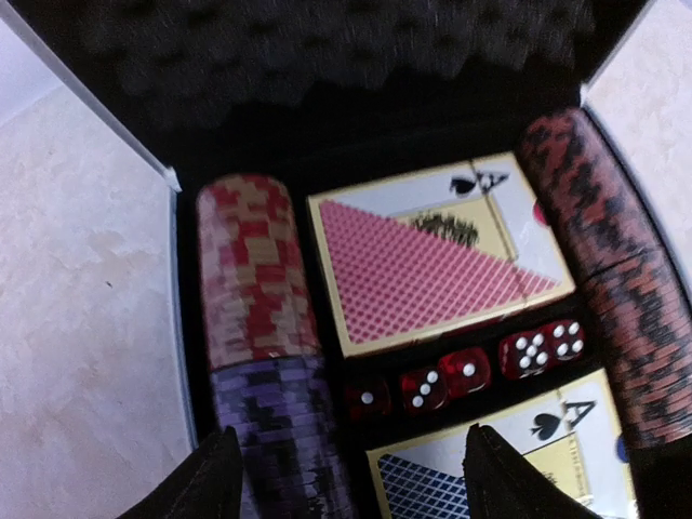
Prompt: Farther one, the spot at pixel (281,271) or the spot at pixel (128,261)?
Response: the spot at pixel (128,261)

Prompt: What's the camera's distance to the spot at pixel (617,455)?
Response: 10.0 centimeters or so.

Prompt: What's the distance from my viewpoint to the spot at pixel (399,323)?
Response: About 12.8 centimeters from the camera.

Prompt: Which one is closer to the lens, the spot at pixel (292,26) or the spot at pixel (544,282), in this image?
Response: The spot at pixel (292,26) sits closer.

Prompt: How far into the scene is the spot at pixel (238,288), counting from the camera?
Response: It's about 11.7 centimeters away.

